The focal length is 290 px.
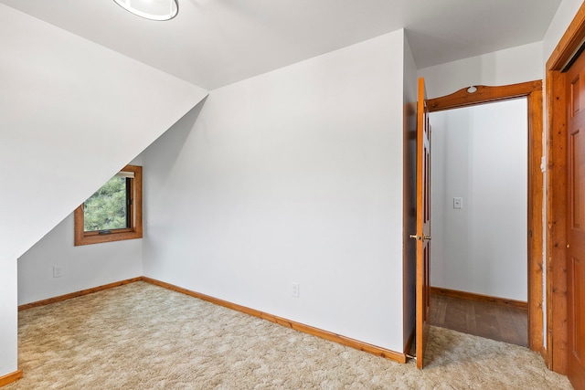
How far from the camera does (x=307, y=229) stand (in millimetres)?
2473

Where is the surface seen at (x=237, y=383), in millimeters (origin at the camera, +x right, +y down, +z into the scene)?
(-347, 1181, 1806)

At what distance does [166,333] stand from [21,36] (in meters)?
2.38

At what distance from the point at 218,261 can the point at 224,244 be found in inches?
8.8

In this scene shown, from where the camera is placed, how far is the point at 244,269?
9.52 feet

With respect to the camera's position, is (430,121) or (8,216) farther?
(430,121)

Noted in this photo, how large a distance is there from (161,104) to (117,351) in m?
2.10

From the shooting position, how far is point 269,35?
6.93 ft

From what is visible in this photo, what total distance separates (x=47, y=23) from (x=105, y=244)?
2.55 m

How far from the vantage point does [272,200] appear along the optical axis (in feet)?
8.82

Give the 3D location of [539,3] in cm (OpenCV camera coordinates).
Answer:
(148, -115, 172)

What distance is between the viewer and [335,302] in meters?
2.32

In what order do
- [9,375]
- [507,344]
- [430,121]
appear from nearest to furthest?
[9,375]
[507,344]
[430,121]

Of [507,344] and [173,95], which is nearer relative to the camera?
[507,344]

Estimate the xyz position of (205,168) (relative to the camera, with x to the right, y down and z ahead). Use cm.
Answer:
(-98, -30, 324)

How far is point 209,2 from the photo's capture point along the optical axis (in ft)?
5.75

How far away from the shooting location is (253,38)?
7.11ft

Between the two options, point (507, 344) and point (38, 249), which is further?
point (38, 249)

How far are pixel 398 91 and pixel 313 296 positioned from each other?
174 cm

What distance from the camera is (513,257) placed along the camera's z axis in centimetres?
308

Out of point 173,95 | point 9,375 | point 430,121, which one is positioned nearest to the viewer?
point 9,375

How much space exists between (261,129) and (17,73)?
1.74 metres

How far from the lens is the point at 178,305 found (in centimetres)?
306
